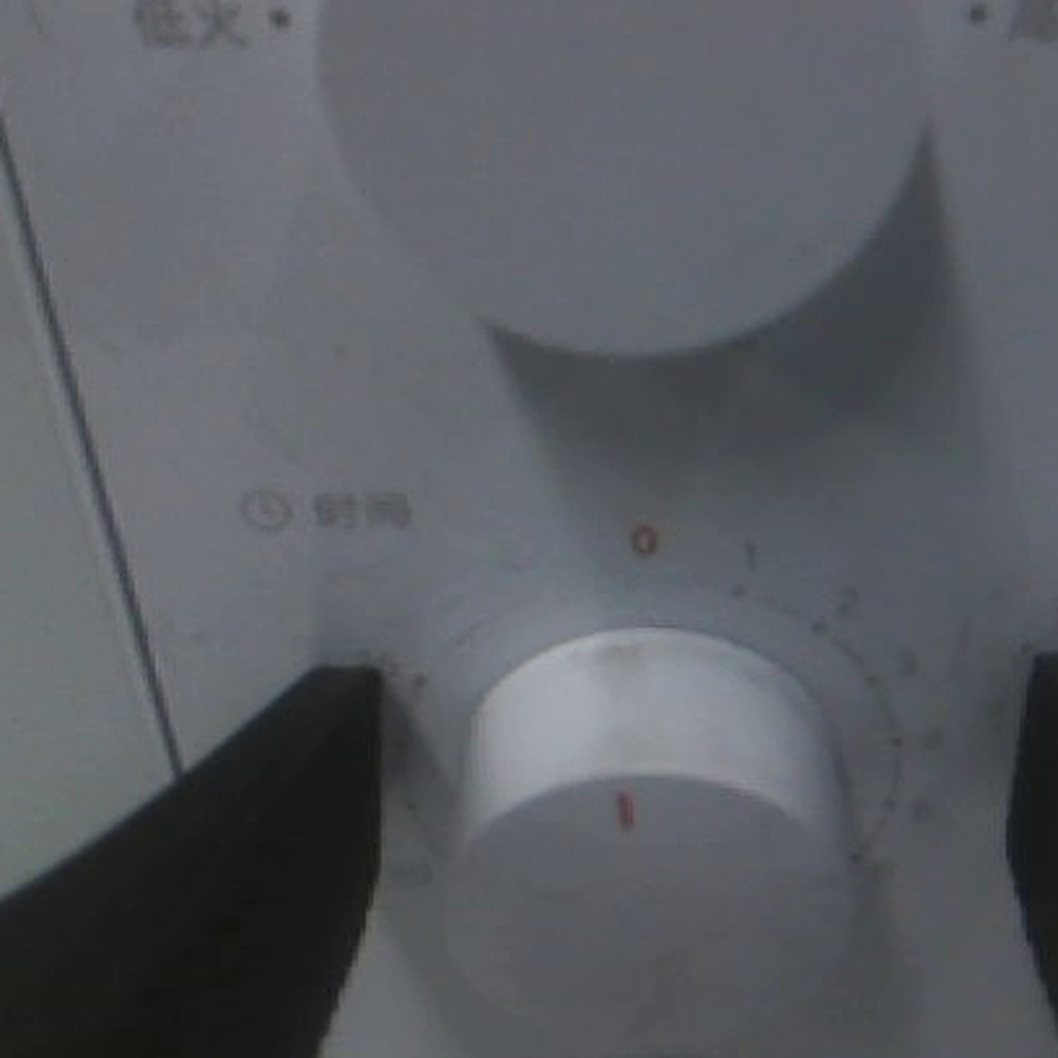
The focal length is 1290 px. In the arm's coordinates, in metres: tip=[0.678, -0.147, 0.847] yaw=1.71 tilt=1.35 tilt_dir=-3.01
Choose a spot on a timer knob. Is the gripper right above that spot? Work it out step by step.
Timer knob: at (631, 823)
Where the gripper would land: (699, 755)
Offset right in the image ~ -0.006 m
Offset up in the image ~ -0.012 m
Image right, in the arm's axes = (cos(yaw), sin(yaw)) = (cos(1.71), sin(1.71)) = (-0.139, 0.990)
Image up, in the arm's axes = (-sin(yaw), cos(yaw)) = (-0.990, -0.139)
Move = offset right * image right + offset up * image up = -0.006 * (-0.139, 0.990) + (-0.012) * (-0.990, -0.139) = (0.013, -0.004) m
Goal = tip + move = (0.678, -0.147) + (0.013, -0.004) = (0.691, -0.151) m
Length of the move = sqrt(0.013**2 + (-0.004)**2) = 0.014 m
Lined up (within 0.02 m)? 0.014 < 0.02, so yes
